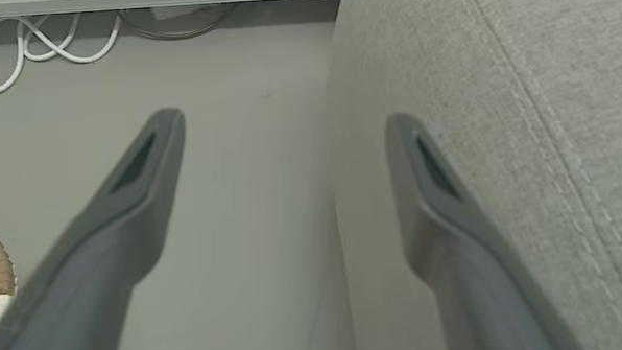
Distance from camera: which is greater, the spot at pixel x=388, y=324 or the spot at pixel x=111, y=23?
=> The spot at pixel x=111, y=23.
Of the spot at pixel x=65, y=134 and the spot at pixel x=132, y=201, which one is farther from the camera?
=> The spot at pixel x=65, y=134.
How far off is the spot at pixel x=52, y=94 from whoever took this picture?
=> 61.4 centimeters.
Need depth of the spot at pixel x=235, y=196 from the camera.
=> 54.5 centimeters.
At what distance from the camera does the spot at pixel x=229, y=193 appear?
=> 54.8 centimeters.
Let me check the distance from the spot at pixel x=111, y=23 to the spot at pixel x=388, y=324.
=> 60.3 centimeters.
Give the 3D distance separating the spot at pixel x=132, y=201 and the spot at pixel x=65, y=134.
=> 56.5 centimeters.
